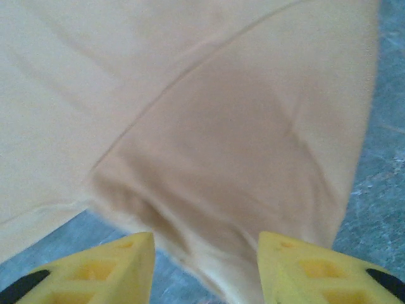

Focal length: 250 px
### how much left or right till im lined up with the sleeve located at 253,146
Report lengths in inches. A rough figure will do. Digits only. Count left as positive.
-1

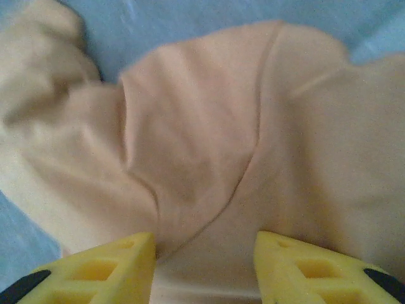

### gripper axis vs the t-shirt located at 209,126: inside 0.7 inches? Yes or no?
No

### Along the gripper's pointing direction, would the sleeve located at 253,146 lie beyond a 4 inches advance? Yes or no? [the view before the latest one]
No

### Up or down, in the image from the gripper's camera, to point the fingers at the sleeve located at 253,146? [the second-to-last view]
up

